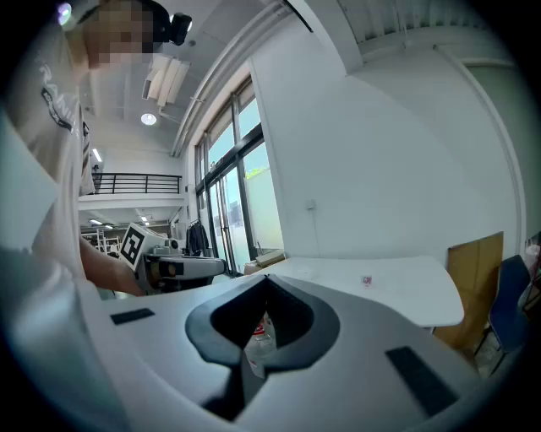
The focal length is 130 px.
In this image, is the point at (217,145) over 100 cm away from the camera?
Yep.
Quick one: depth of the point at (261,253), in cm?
202.5 cm.
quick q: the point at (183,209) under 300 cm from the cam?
Nope.
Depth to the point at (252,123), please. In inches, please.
81.2 in.
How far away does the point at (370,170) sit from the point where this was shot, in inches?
29.8 in.
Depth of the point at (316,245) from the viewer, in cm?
108.3 cm.
